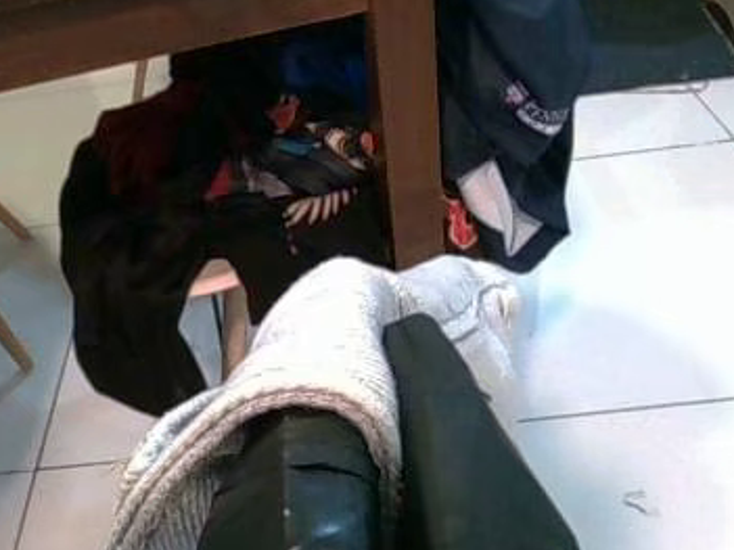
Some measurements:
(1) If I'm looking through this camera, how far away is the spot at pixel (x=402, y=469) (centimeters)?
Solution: 7.3
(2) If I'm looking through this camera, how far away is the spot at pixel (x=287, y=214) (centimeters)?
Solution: 66.7
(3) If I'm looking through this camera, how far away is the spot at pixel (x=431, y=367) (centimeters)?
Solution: 8.2
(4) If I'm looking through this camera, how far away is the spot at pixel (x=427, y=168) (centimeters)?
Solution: 61.3
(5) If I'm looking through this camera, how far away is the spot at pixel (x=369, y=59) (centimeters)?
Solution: 56.0
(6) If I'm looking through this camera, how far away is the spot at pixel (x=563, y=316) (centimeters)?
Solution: 113.6
